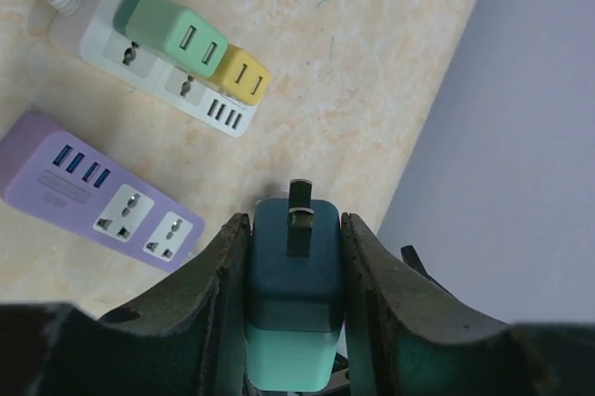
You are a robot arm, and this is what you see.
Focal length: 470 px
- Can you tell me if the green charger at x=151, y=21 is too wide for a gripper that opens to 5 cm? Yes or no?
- No
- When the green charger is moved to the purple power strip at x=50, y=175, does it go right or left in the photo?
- Left
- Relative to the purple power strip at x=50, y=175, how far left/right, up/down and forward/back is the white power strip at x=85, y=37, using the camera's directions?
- Right 2.6 cm, up 7.1 cm and back 1.4 cm
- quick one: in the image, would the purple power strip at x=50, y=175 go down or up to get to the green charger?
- Up
